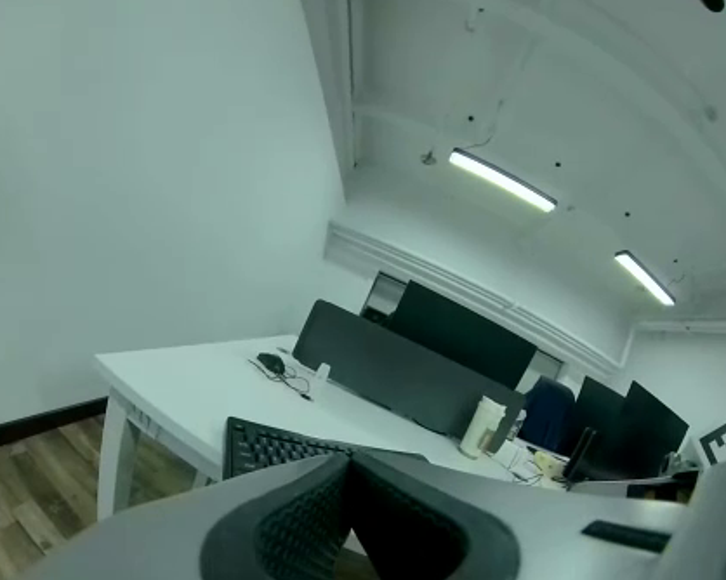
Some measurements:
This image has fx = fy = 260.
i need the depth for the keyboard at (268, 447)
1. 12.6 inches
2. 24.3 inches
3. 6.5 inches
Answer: 1.
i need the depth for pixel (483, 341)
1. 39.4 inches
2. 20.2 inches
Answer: 1.
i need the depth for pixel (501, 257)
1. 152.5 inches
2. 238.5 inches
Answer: 1.
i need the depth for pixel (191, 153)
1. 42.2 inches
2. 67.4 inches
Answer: 1.
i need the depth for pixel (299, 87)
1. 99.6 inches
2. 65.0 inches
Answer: 2.
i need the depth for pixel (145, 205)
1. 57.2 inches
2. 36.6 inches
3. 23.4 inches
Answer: 2.
